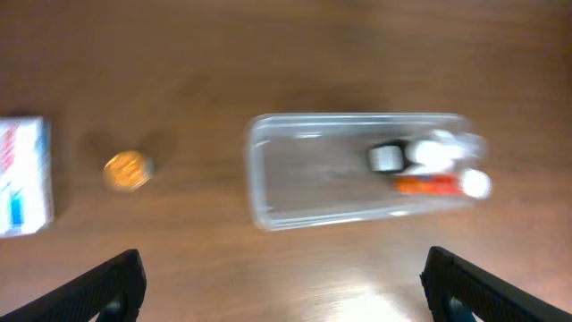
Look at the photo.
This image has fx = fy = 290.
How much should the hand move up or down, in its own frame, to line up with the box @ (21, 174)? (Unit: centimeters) 7.9 cm down.
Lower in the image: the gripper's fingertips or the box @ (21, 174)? The gripper's fingertips.
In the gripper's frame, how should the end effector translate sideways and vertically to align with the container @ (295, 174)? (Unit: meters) 0.011 m right / 0.140 m down.
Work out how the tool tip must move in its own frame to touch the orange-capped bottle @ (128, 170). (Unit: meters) 0.182 m left / 0.082 m down / 0.221 m forward.
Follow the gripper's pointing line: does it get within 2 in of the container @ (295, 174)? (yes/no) No.
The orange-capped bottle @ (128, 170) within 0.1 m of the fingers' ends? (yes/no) No.
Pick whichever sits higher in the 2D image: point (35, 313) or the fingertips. The fingertips.
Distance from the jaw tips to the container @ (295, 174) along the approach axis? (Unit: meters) 0.318 m.
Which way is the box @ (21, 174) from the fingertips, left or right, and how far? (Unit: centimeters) 29.1 cm left.
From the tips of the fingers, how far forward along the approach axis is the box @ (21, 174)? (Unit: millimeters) 204 mm.
